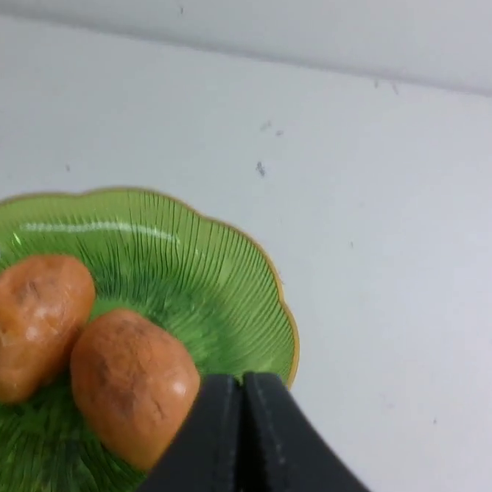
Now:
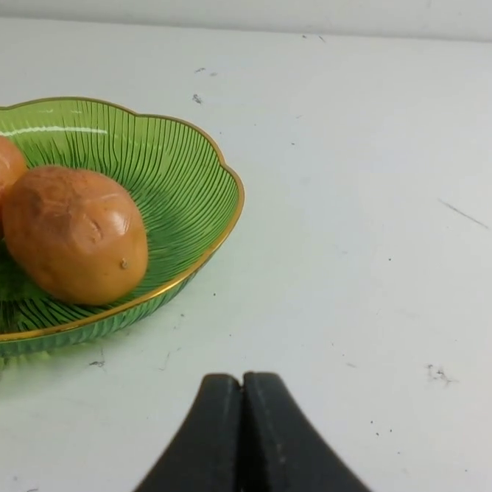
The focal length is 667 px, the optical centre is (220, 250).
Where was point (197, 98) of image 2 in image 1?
[260, 167]
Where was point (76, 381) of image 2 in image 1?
out of view
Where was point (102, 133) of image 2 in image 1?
[166, 237]
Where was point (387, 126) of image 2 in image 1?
[452, 224]
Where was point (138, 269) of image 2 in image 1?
hidden
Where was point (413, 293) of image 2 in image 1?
[456, 462]
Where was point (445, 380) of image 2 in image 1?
out of view
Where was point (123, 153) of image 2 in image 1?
[184, 257]
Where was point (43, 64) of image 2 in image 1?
[112, 105]
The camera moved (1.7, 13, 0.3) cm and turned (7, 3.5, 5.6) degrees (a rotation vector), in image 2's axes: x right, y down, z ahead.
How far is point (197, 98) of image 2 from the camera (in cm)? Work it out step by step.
In image 1: (260, 167)
Lens distortion: small
Corrected for the turn = (260, 167) rotated by (-7, -3.5, -5.6) degrees = (215, 247)
Disparity in y = 247 − 98 = 149 px
Pixels from centre = 247 − 250 = -3 px
Depth = (focal length × move down − pixels from centre × move ahead) / disparity = (667 × 13 − (-3) × 0.3) / 149 = (8671 − (-0.9)) / 149 = 8671.9 / 149 = 58.2 cm
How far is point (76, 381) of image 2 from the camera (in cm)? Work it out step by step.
In image 1: out of view, so can't triangulate
Depth ≈ 30.9 cm
